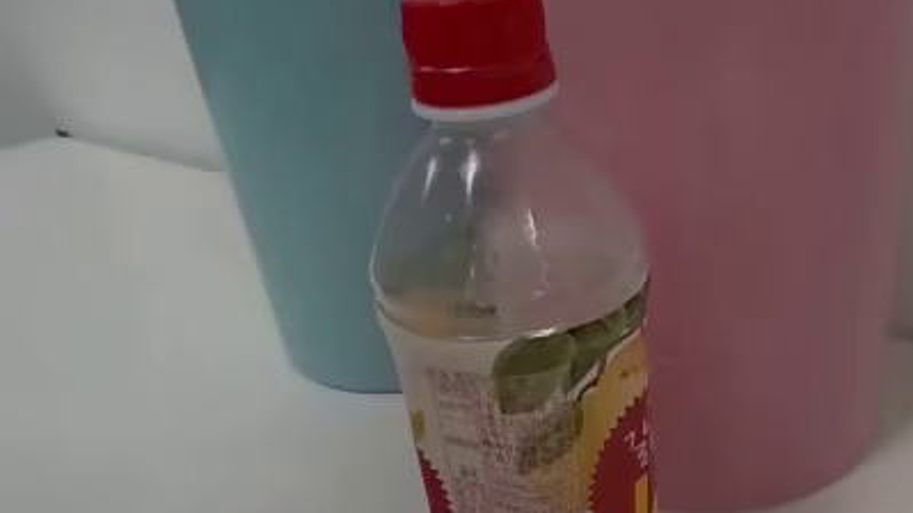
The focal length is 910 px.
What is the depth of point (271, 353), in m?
0.48
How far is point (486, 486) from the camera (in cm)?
22.3
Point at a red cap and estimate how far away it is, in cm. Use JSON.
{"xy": [479, 46], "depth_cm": 18.1}
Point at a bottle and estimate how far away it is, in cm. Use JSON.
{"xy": [532, 388], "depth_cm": 20.3}
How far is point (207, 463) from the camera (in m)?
0.40
